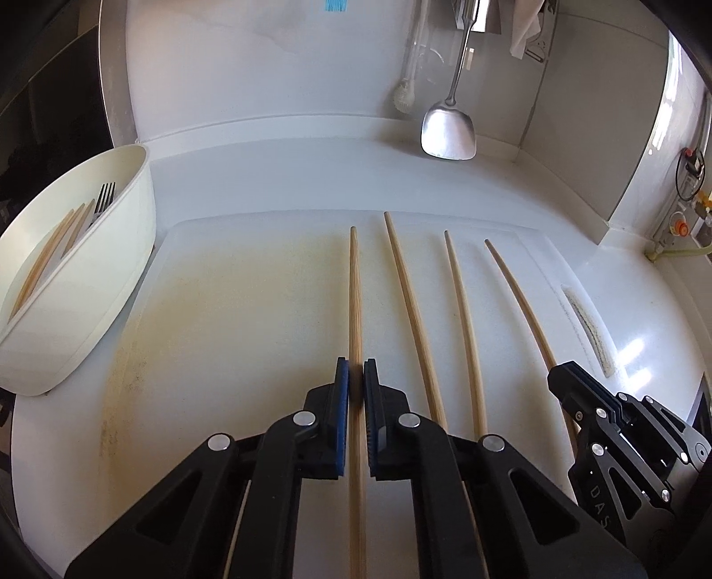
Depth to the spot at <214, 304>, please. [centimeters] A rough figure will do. 15 cm
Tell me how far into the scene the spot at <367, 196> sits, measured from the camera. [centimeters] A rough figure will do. 26 cm
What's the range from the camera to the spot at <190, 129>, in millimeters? 322 mm
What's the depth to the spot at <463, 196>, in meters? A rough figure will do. 0.30 m
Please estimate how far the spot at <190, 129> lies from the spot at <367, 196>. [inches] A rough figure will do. 13 in
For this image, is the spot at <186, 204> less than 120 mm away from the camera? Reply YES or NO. NO
